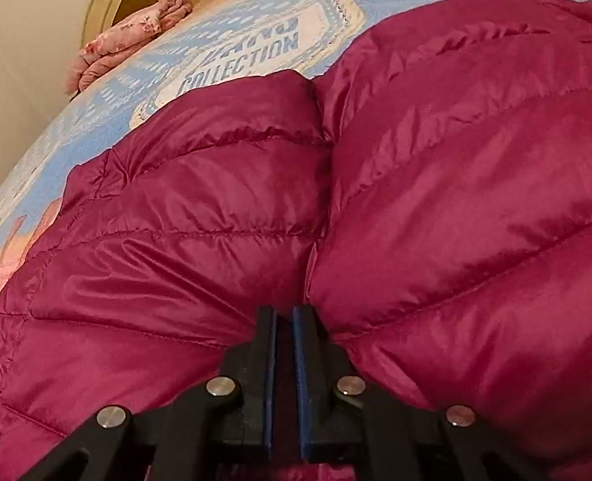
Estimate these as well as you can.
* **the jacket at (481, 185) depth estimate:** 0.091 meters
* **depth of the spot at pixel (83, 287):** 0.132 meters
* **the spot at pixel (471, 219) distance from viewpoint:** 0.090 meters
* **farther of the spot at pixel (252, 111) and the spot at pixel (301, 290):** the spot at pixel (252, 111)
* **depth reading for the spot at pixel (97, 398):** 0.099 meters
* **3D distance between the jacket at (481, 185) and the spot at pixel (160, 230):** 0.119 meters
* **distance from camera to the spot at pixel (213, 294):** 0.123 meters
